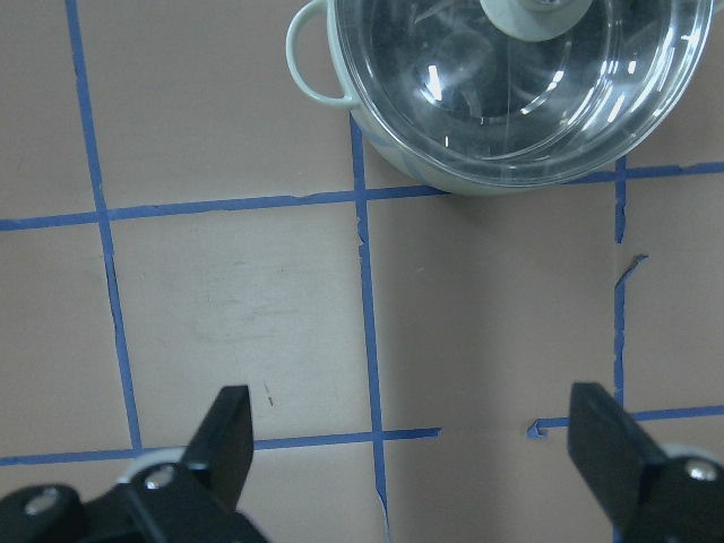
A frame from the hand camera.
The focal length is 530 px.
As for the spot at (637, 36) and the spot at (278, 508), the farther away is the spot at (278, 508).
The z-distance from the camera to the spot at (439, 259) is 0.494 metres.
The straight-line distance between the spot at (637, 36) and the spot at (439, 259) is 0.233 metres.
